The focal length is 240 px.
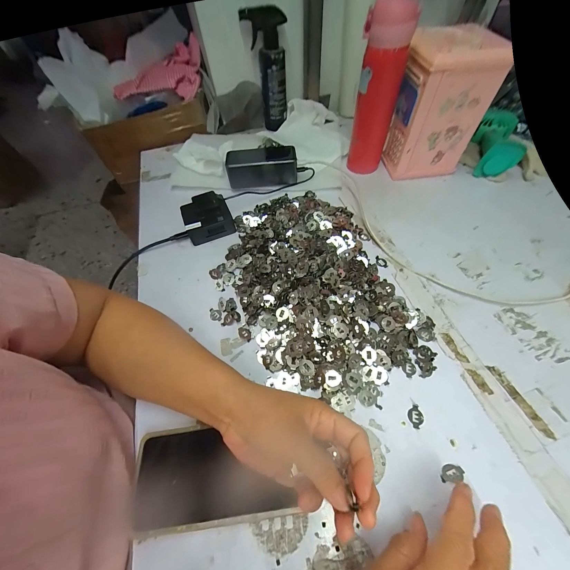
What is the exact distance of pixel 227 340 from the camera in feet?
1.05

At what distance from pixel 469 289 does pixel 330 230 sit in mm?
217

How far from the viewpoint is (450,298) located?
0.34 metres

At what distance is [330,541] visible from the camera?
0.21 m

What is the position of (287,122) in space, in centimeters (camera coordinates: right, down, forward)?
(0.5, -39.6, 58.9)

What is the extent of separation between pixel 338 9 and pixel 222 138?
1.144 ft

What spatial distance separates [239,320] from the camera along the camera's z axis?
331 mm

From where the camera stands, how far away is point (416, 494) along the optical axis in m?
0.23

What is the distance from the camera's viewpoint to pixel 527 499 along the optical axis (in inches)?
8.77

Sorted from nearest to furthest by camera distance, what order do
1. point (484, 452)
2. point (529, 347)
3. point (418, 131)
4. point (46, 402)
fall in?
point (46, 402)
point (484, 452)
point (529, 347)
point (418, 131)

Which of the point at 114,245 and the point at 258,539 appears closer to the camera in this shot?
the point at 258,539

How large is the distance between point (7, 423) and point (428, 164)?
2.064 ft

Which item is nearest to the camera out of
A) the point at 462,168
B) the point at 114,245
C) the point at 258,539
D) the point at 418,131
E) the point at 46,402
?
the point at 46,402

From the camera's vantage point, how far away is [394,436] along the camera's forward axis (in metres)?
0.26

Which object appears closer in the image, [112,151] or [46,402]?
[46,402]

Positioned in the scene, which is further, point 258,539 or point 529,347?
point 529,347

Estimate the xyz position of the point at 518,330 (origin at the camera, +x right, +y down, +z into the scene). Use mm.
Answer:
(300, 58, 310)

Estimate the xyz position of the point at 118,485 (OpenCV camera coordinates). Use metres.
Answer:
(-0.152, 0.184, 0.221)

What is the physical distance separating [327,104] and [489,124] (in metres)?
0.36

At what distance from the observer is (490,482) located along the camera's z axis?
0.754 feet

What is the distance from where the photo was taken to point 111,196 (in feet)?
3.92

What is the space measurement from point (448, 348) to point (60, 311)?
42.0 cm

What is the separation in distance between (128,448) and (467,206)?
607 mm
